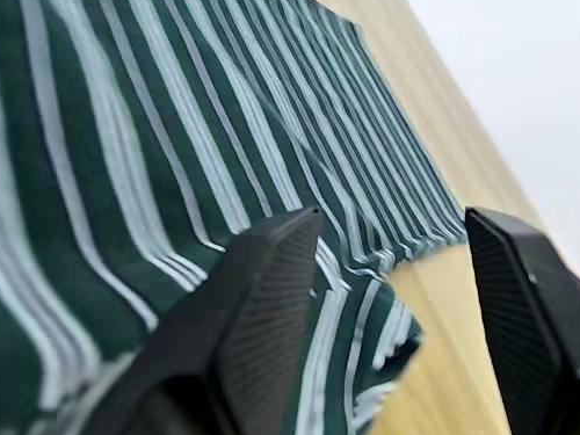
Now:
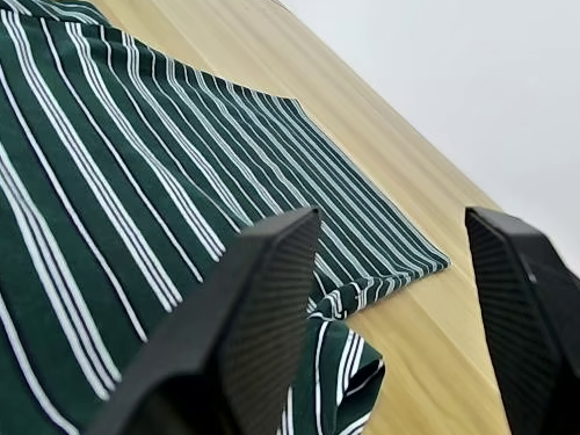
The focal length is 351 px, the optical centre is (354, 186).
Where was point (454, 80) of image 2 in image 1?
[503, 42]
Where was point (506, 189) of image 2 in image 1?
[522, 176]
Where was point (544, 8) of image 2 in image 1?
out of view
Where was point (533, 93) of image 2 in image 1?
out of view
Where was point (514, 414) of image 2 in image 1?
on the gripper
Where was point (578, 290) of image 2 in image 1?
on the gripper
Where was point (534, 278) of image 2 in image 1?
on the gripper
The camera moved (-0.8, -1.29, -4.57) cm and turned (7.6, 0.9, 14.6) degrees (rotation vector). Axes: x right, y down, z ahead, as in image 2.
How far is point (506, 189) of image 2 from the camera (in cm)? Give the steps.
Same point in image 1: (522, 176)
Lens distortion: small
With the camera's turn undone = (522, 176) rotated by (-7.6, -0.9, -14.6) degrees = (513, 181)
Disparity in y = 181 - 189 = -8 px, too small to triangulate
Depth by eye ≈ 65.7 cm
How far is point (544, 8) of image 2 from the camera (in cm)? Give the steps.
Same point in image 1: out of view, so can't triangulate
Depth by eye ≈ 58.3 cm
